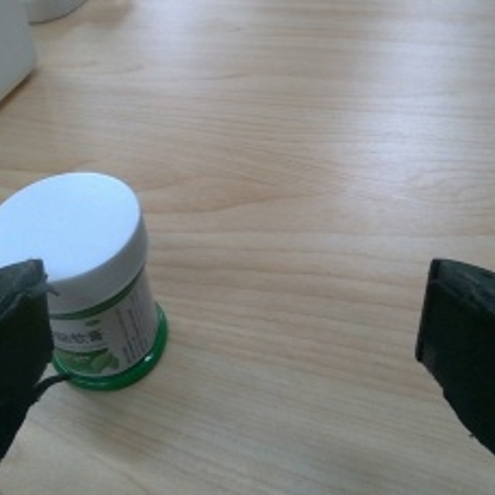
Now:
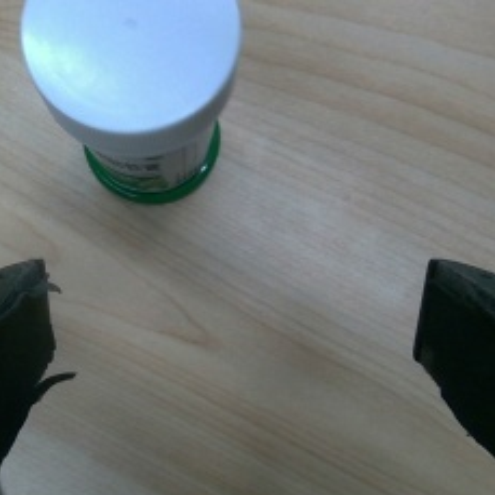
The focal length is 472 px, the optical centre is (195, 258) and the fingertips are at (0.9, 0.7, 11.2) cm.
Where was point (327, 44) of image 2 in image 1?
[246, 248]
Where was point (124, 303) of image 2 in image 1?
[84, 493]
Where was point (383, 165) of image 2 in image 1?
[316, 324]
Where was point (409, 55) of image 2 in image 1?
[314, 244]
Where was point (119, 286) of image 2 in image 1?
[80, 475]
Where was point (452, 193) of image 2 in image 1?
[387, 336]
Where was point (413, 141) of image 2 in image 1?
[337, 302]
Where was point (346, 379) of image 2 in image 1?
out of view
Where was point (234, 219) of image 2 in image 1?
[188, 392]
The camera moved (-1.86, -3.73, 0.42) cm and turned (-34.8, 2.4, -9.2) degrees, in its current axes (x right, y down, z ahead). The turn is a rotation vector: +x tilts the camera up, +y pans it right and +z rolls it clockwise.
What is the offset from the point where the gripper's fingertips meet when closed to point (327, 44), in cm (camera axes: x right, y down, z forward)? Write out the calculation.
Same point in image 1: (246, 248)
Lens distortion: small
Without the rotation = (246, 248) rotated by (34.8, -2.4, 9.2) degrees = (263, -73)
Shift in y = -73 - 44 = -117 px
Pixels from centre = -73 - 258 = -331 px
Depth = (focal length * move down - pixels from centre * move ahead) / shift = (472 * (-3.73) - (-331) * 0.42) / (-117) = (-1760.56 - (-139.02)) / (-117) = -1621.54 / (-117) = 13.9 cm
Right of the camera = (x - centre x) * depth / focal length = (327 - 195) * 13.9 / 472 = 3.9 cm
Down from the camera = (y - centre y) * depth / focal length = (44 - 258) * 13.9 / 472 = -6.3 cm
Offset = (right, down, depth) - fingertips = (3.9, -6.3, 13.9) - (0.9, 0.7, 11.2) = (3.0, -7.0, 2.7) cm
Between the fingers? no
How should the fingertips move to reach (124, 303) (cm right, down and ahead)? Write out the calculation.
Same point in image 1: (84, 493)
Lens distortion: small
Without the rotation = (84, 493) rotated by (34.8, -2.4, 9.2) degrees = (62, 170)
Shift in y = 170 - 303 = -133 px
Pixels from centre = 170 - 258 = -88 px
Depth = (focal length * move down - pixels from centre * move ahead) / shift = (472 * (-3.73) - (-88) * 0.42) / (-133) = (-1760.56 - (-36.96)) / (-133) = -1723.6 / (-133) = 13.0 cm
Right of the camera = (x - centre x) * depth / focal length = (124 - 195) * 13.0 / 472 = -2.0 cm
Down from the camera = (y - centre y) * depth / focal length = (303 - 258) * 13.0 / 472 = 1.2 cm
Offset = (right, down, depth) - fingertips = (-2.0, 1.2, 13.0) - (0.9, 0.7, 11.2) = (-2.9, 0.5, 1.8) cm
Between the fingers? maybe
